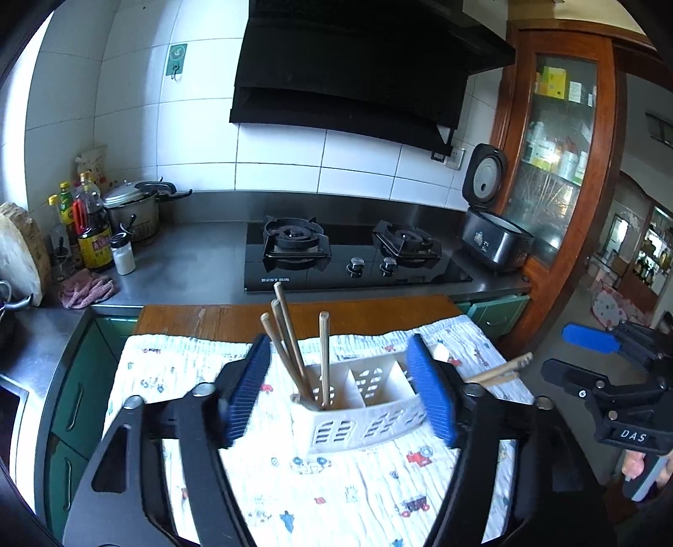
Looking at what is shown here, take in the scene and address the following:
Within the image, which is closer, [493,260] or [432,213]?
[493,260]

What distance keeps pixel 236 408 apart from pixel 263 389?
0.336 metres

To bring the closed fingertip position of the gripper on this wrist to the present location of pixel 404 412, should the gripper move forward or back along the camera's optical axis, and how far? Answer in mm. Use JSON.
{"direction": "forward", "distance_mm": 137}

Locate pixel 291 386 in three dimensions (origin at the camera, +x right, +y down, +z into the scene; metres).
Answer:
(-0.078, 0.185, 0.386)

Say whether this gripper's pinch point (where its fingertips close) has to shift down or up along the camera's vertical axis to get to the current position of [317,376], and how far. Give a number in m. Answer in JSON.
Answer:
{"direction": "down", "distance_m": 0.082}

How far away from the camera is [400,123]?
88.1 centimetres

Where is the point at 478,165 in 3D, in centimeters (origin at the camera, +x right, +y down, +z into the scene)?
(60.1, -45.8, 93.7)

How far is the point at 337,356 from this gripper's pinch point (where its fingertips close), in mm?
345

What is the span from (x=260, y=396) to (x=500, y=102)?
154.9 centimetres

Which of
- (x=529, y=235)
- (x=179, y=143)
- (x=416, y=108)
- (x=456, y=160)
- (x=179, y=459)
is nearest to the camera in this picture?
(x=179, y=459)

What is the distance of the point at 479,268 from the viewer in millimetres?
944

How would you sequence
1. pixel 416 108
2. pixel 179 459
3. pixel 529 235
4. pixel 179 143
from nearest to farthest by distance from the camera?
pixel 179 459
pixel 179 143
pixel 416 108
pixel 529 235

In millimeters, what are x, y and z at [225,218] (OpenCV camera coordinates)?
(-440, -208, 921)

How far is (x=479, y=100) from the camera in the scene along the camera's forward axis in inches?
36.70

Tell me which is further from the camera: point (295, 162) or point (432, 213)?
point (432, 213)

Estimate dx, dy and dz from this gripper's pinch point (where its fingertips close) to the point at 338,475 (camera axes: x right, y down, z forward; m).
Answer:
(-0.001, 0.235, 0.135)

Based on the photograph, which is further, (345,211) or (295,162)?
(345,211)

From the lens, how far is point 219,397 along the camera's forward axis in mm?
76

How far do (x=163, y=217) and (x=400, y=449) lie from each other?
3.439 feet

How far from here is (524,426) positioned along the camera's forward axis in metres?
0.059

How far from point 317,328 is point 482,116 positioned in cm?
126.6

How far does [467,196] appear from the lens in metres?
1.008

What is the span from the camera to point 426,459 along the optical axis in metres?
0.294

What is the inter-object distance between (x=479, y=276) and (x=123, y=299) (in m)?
1.141

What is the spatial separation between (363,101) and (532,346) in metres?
1.340

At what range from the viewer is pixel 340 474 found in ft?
0.880

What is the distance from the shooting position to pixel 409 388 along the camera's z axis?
11.28 inches
